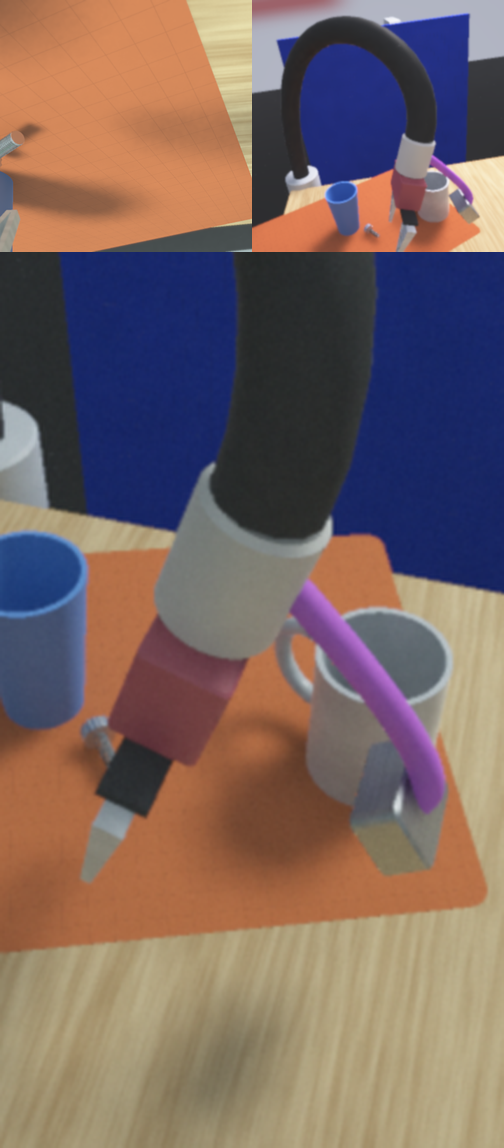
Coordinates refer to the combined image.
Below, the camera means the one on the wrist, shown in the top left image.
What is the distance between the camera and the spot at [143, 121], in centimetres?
18.1 cm
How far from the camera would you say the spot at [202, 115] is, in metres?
0.180 m
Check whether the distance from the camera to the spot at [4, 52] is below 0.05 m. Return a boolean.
False
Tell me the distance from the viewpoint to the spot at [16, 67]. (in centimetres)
14.2 cm
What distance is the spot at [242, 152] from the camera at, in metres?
0.218 m
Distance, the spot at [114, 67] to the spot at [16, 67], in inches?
1.6 in
